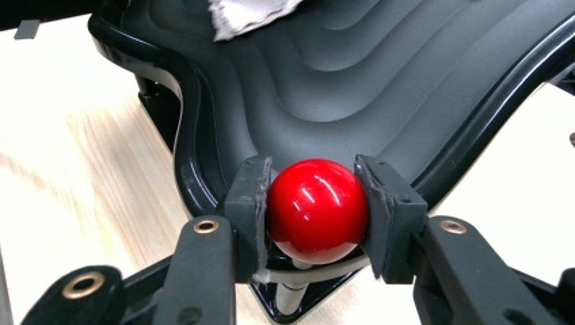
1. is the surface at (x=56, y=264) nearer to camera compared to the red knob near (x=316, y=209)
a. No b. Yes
a
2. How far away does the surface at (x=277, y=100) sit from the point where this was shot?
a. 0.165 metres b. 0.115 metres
a
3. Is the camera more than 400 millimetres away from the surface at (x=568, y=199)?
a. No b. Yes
a
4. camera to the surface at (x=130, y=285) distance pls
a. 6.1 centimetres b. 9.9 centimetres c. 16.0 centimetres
a
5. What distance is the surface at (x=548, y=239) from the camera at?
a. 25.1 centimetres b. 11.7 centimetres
a
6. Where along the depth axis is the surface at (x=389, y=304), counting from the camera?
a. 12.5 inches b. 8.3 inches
b
